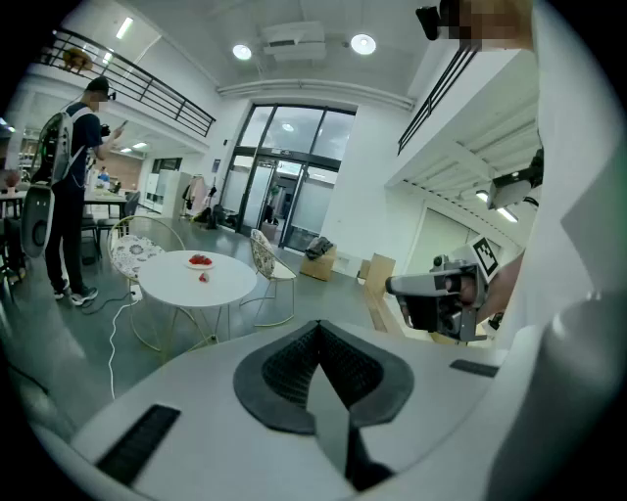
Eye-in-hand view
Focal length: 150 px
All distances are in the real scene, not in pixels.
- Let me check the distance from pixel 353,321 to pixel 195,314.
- 1.75 metres
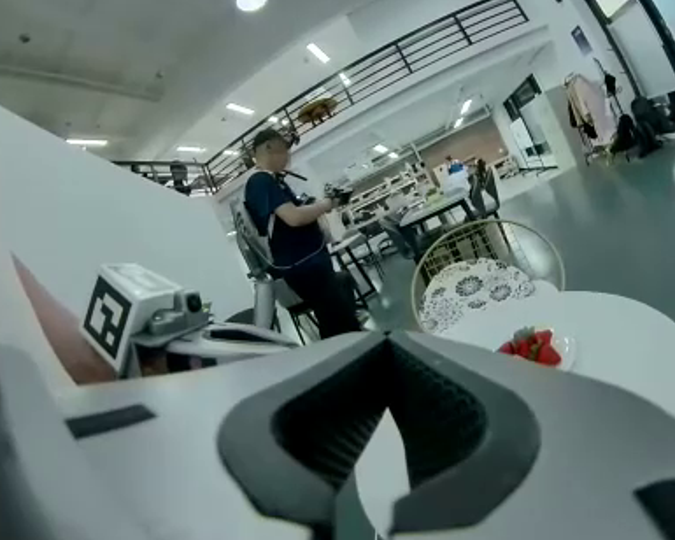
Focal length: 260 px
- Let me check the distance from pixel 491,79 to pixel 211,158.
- 6.43 metres
